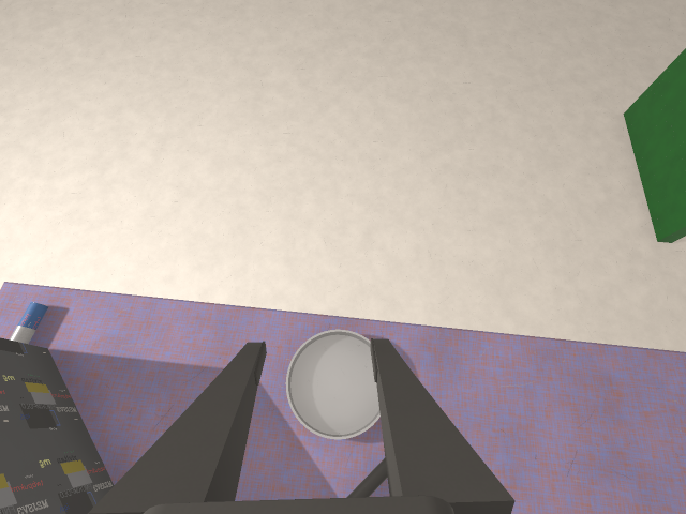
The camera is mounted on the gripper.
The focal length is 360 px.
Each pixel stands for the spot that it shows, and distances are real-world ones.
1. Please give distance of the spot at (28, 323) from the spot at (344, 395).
0.30 metres
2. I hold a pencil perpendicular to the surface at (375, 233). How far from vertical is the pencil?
0 deg
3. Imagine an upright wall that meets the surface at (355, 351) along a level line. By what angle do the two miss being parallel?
90 deg
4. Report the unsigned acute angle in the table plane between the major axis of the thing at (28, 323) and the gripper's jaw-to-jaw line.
76 deg
